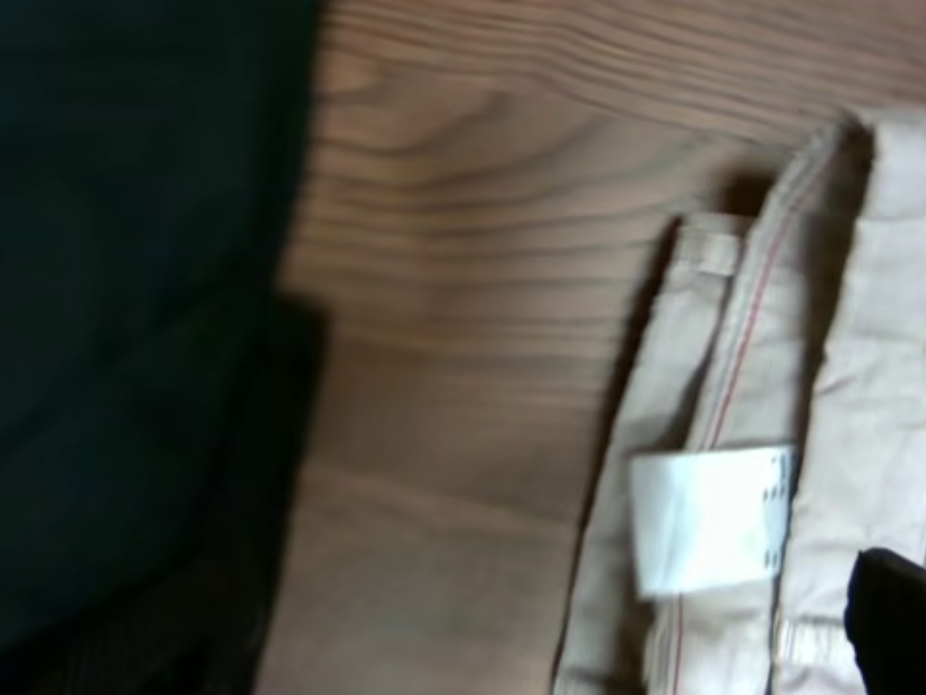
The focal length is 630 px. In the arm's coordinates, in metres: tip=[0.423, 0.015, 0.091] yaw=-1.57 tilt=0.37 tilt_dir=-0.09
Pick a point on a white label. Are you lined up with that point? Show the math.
White label: pixel (708, 520)
Spot straight below the gripper: (539, 430)
Offset right in the image ≈ 0.047 m
Offset up in the image ≈ -0.020 m
Image right, in the arm's axes = (cos(yaw), sin(yaw)) = (cos(-1.57), sin(-1.57)) = (0.001, -1.000)
Image up, in the arm's axes = (-sin(yaw), cos(yaw)) = (1.000, 0.001)
Move = offset right × image right + offset up × image up = 0.047 × (0.001, -1.000) + (-0.020) × (1.000, 0.001) = (-0.020, -0.047) m
Goal = tip + move = (0.423, 0.015) + (-0.020, -0.047) = (0.403, -0.032) m
Length of the move = √((-0.020)² + (-0.047)²) = 0.051 m
Lined up (within 0.02 m)? 0.051 ≥ 0.02, so no
